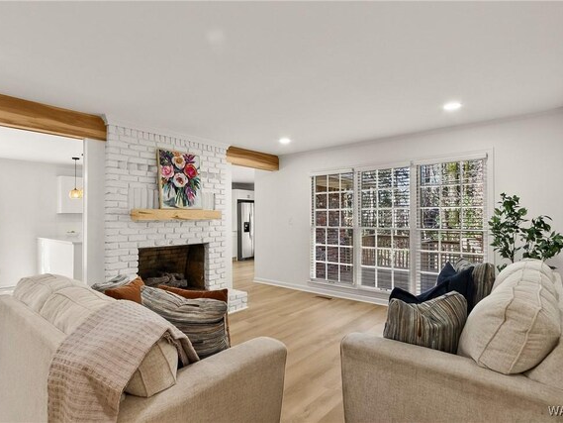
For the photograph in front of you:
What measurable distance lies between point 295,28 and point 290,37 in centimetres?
10

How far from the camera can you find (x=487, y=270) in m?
2.24

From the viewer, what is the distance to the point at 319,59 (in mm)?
2441

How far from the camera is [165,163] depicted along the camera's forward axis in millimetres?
4250

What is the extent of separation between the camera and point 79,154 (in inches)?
231

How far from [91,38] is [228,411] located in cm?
226

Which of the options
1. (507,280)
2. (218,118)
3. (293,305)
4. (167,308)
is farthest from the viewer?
(293,305)

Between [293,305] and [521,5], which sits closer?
[521,5]

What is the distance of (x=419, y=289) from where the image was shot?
4.63m

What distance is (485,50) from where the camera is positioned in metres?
2.33

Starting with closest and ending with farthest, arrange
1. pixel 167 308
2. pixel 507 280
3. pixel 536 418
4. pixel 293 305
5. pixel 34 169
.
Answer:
pixel 536 418
pixel 167 308
pixel 507 280
pixel 293 305
pixel 34 169

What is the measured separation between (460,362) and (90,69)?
3.00 meters

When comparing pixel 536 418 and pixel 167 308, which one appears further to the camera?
pixel 167 308

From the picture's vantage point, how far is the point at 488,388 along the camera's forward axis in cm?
119

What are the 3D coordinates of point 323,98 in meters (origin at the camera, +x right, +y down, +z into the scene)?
(0.40, -1.08, 3.24)

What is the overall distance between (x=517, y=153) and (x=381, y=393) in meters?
3.66

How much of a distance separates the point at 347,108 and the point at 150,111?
2.08 meters

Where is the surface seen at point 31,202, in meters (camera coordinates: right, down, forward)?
(-4.87, -0.17, 6.50)

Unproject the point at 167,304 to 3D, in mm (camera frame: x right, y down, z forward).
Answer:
(-521, 426, 1536)

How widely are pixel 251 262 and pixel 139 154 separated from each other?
588cm

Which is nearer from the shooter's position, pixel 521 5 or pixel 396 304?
pixel 396 304

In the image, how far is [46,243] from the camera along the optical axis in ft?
19.6

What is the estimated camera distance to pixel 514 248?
3646 millimetres
